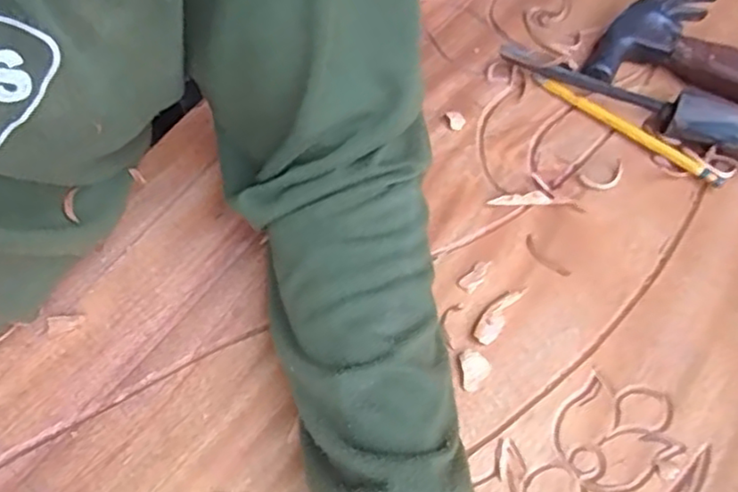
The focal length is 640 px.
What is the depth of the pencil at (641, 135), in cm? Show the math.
Edges: (538, 82), (724, 182)
True span parallel to the image plane ≈ 14.8 cm
Span in pixels = √((724 − 538)² + (182 − 82)²) = 211 px
Depth = focal length × true span ÷ span in pixels = 640 × 14.8 ÷ 211 = 44.9 cm
